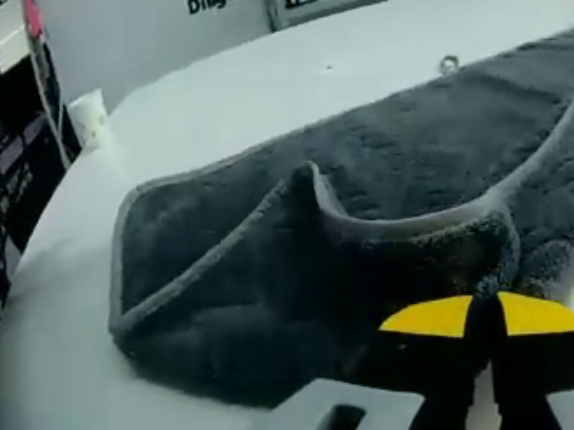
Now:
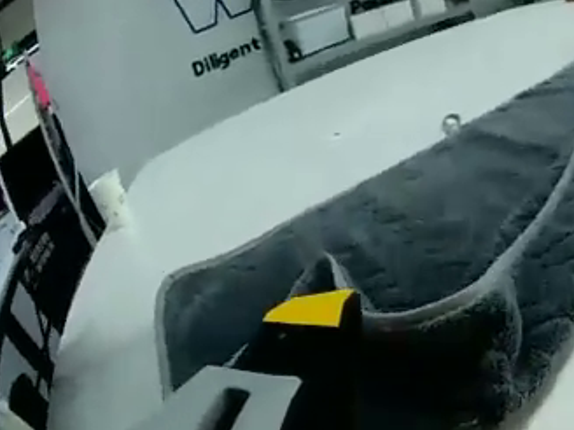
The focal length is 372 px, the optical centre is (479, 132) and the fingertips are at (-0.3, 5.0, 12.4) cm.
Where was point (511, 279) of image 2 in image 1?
[508, 209]
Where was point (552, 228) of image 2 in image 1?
[553, 159]
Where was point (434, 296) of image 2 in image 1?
[425, 211]
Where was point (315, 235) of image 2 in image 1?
[297, 156]
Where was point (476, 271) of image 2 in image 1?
[472, 195]
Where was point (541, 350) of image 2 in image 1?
[534, 278]
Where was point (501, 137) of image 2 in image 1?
[502, 80]
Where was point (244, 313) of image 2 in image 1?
[211, 231]
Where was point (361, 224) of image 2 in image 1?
[347, 149]
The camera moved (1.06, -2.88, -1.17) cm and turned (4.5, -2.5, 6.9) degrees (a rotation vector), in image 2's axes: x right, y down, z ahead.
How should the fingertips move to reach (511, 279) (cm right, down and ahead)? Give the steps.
Match in image 1: (508, 209)
Lens distortion: too large to triangulate
Depth by eye ≈ 17.2 cm
Right of the camera ≈ 1.5 cm
Down from the camera ≈ 7.2 cm
Offset = (right, down, depth) - fingertips = (1.5, 7.2, 17.2) - (-0.3, 5.0, 12.4) = (1.8, 2.2, 4.8) cm
Would closing now pinch that exact spot? no
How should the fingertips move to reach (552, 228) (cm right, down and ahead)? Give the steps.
Match in image 1: (553, 159)
Lens distortion: small
Without the rotation = (553, 159) rotated by (-4.5, 2.5, -6.9) degrees = (575, 179)
Disparity in y = 179 - 228 = -49 px
Pixels from centre = 179 - 132 = 47 px
Depth = (focal length * move down - pixels from centre * move ahead) / disparity = (372 * (-2.88) - 47 * (-1.17)) / (-49) = (-1071.36 - (-54.99)) / (-49) = -1016.37 / (-49) = 20.7 cm
Right of the camera ≈ 4.2 cm
Down from the camera ≈ 5.5 cm
Offset = (right, down, depth) - fingertips = (4.2, 5.5, 20.7) - (-0.3, 5.0, 12.4) = (4.5, 0.5, 8.3) cm
Would closing now pinch that exact spot? no
